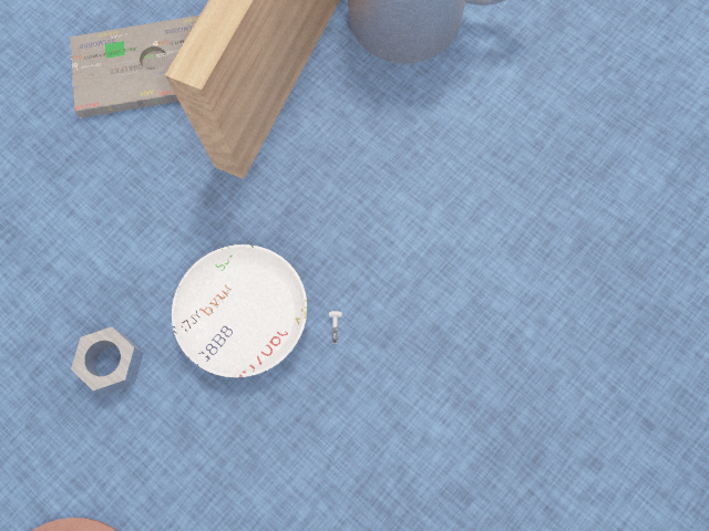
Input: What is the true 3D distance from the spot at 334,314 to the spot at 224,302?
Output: 7 cm
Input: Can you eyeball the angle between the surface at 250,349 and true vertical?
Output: 90 deg
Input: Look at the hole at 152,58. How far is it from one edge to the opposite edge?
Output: 2 cm
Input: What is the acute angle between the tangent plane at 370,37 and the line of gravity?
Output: 0 deg
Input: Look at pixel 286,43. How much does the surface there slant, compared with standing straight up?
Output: 0 deg
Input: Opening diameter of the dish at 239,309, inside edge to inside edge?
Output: 7 cm
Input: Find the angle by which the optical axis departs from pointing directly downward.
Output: 17 deg
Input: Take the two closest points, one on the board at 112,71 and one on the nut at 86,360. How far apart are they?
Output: 15 cm
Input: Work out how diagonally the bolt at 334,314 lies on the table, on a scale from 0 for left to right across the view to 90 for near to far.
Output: 89 deg
